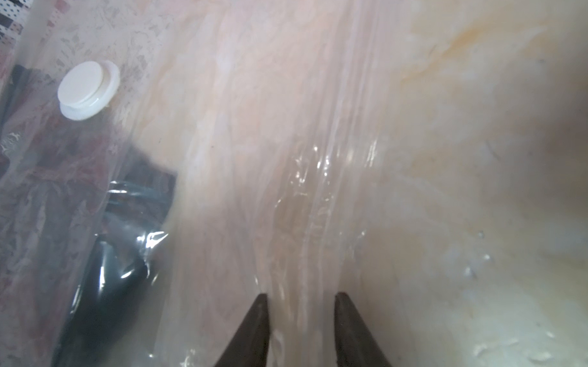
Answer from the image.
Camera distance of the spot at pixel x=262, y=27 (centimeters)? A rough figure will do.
15 centimeters.
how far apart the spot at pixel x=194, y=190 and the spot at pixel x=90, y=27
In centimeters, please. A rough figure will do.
27 centimeters.
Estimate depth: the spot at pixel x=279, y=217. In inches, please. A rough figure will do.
5 inches.
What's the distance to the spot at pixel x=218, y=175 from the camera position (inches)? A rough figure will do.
6 inches.
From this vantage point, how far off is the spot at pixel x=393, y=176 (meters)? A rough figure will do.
0.10 meters.
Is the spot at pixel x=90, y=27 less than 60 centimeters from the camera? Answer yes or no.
Yes.
